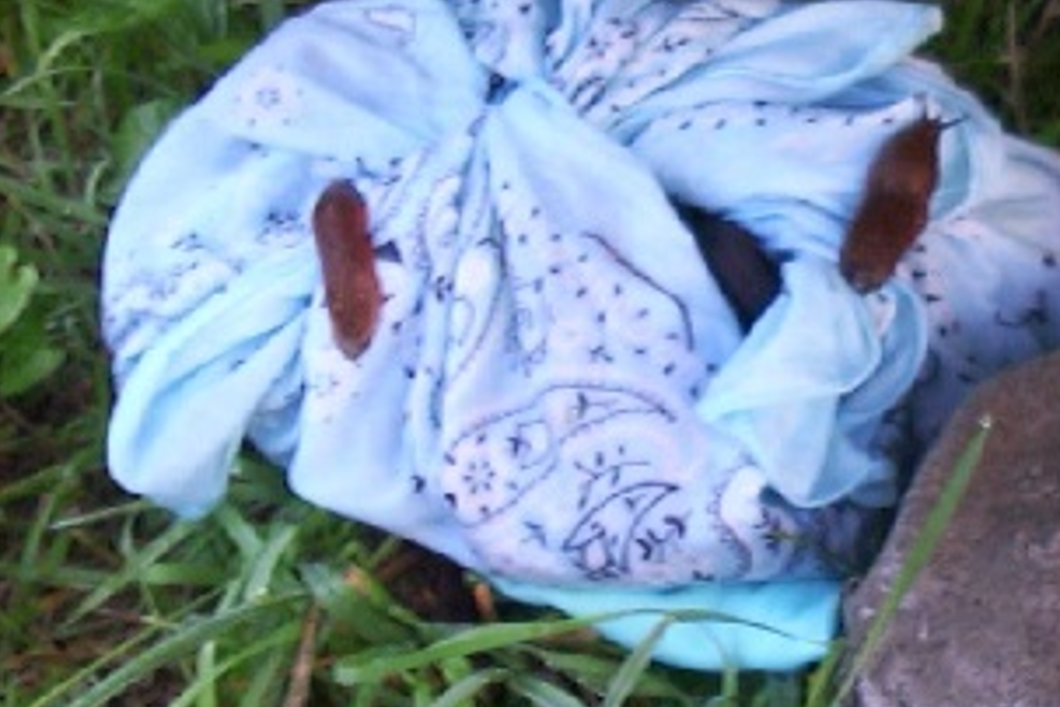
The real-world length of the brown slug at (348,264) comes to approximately 1.9 inches.
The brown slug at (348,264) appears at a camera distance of 31.1 inches.
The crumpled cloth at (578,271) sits 31.4 inches from the camera.
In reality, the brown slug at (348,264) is 0.6 inches wide.
